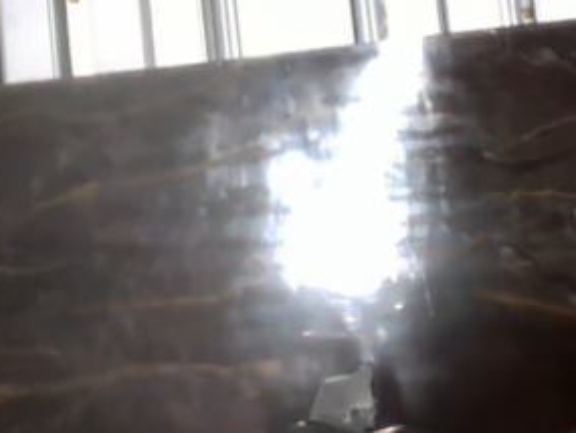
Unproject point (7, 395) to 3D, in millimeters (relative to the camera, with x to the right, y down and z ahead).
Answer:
(-79, 51, 273)

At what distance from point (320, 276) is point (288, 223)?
0.059ft

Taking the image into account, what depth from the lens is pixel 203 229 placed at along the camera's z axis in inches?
10.63

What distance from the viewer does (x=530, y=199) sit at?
26.0 centimetres

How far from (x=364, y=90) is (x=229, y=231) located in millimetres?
57

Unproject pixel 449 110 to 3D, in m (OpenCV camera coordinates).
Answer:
(0.047, -0.031, 0.265)

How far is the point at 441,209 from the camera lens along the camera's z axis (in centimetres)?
26.3

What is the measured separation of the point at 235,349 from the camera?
267 millimetres

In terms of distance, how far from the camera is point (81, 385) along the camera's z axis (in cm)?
27.0

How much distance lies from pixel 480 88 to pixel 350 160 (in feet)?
0.14

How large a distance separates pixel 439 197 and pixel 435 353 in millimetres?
45

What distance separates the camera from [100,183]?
0.27 metres

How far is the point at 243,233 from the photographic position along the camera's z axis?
269mm

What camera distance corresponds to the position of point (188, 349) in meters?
0.27

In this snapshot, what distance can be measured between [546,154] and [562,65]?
2.7 centimetres

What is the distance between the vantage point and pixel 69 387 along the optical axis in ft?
0.89

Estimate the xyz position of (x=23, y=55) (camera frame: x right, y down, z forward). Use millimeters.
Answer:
(-80, -49, 284)

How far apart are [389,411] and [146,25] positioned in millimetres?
135
